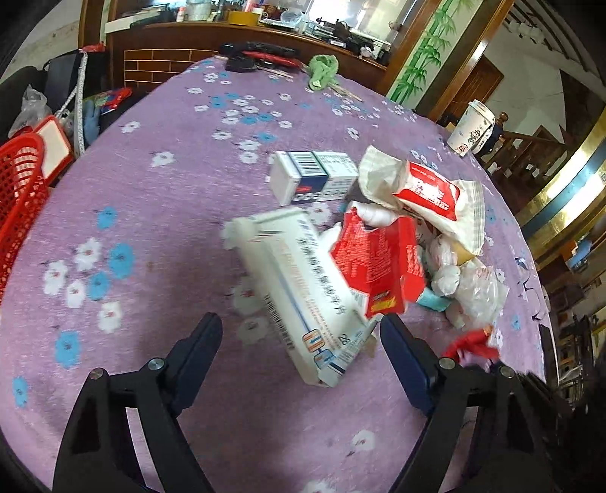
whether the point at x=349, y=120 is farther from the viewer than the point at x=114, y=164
Yes
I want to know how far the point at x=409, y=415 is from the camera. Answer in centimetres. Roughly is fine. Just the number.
13
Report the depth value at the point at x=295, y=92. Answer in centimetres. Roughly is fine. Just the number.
36
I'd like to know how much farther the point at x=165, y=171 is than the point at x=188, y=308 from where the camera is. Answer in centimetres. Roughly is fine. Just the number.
5
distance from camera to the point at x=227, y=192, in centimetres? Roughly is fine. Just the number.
19
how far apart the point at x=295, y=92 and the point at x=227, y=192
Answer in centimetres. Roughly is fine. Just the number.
31
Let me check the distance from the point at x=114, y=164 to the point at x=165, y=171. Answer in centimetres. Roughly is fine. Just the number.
6
